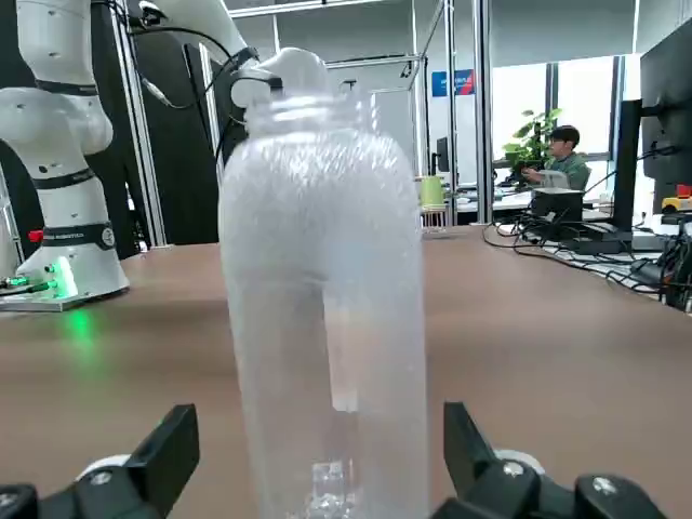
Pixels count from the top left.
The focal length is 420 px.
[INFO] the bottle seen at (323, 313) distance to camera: 16.4 centimetres
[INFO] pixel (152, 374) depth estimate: 48.1 centimetres
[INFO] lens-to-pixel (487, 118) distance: 137.0 centimetres
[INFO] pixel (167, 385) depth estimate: 45.4 centimetres
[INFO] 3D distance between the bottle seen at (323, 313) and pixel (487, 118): 138.3 centimetres
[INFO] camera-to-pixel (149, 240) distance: 155.3 centimetres
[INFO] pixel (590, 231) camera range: 95.7 centimetres
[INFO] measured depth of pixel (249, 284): 16.2 centimetres
